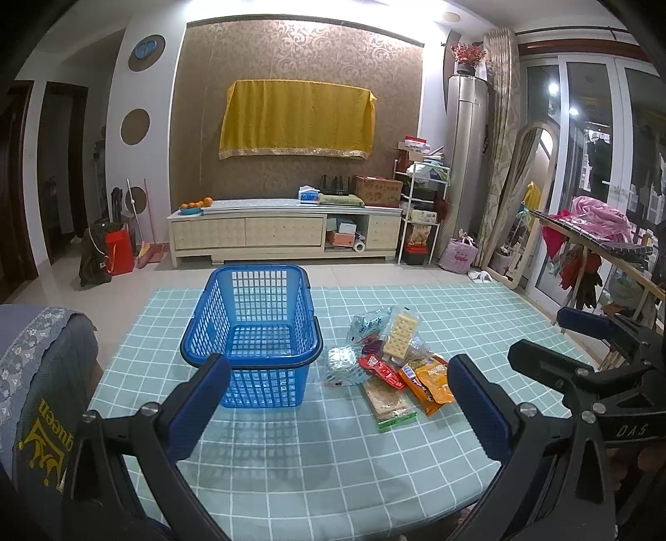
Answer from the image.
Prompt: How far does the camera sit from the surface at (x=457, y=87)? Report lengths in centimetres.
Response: 146.7 cm.

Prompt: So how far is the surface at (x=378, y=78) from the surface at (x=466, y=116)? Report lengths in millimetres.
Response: 772 mm.

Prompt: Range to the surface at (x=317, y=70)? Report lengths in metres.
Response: 1.468 m.

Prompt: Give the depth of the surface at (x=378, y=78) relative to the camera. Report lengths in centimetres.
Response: 158.2 cm.

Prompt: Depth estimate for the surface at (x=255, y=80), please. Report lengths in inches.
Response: 53.8 in.

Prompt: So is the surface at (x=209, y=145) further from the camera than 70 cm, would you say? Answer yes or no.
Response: Yes.

